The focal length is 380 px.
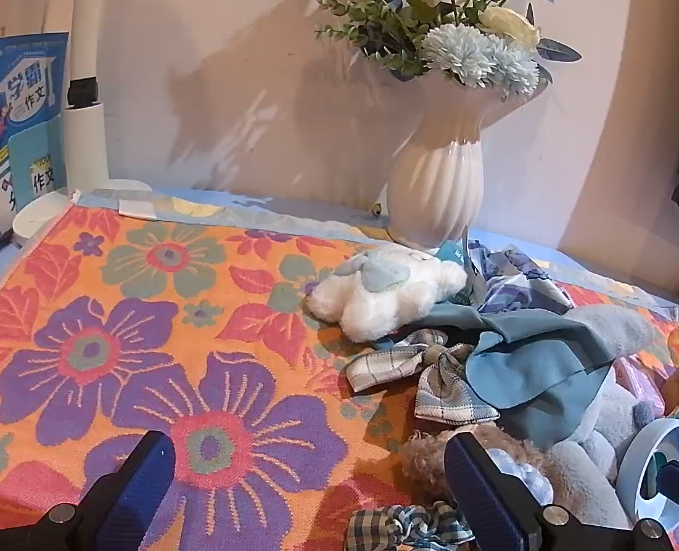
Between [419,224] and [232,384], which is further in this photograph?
[419,224]

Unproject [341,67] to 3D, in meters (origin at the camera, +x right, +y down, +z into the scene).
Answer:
(0.007, -0.227, 0.368)

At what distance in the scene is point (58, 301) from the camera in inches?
7.70

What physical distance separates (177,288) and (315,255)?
0.11 meters

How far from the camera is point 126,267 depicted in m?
0.24

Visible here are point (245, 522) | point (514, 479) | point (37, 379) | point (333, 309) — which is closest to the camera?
point (514, 479)

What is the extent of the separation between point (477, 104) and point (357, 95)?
145 millimetres

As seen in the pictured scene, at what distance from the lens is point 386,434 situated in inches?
6.65

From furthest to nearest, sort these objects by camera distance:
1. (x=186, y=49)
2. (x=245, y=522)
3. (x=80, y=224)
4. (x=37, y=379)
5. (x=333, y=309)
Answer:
(x=186, y=49) → (x=80, y=224) → (x=333, y=309) → (x=37, y=379) → (x=245, y=522)

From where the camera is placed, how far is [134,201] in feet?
1.03

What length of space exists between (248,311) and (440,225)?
0.20 metres

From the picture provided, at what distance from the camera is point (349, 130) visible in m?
0.41

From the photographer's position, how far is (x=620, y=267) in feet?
1.69

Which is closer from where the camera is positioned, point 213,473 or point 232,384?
point 213,473

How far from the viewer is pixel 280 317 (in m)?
0.23

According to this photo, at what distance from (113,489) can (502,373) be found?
0.532 feet

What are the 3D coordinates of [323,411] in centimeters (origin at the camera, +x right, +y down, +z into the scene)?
(-0.7, 6.5, 17.3)

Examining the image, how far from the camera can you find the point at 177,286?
236 mm

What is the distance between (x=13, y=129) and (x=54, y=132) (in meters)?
0.08

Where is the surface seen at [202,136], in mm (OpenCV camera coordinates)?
(-151, -164, 395)

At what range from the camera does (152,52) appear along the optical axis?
334mm

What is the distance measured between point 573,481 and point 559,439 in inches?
0.91

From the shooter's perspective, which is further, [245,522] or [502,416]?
[502,416]
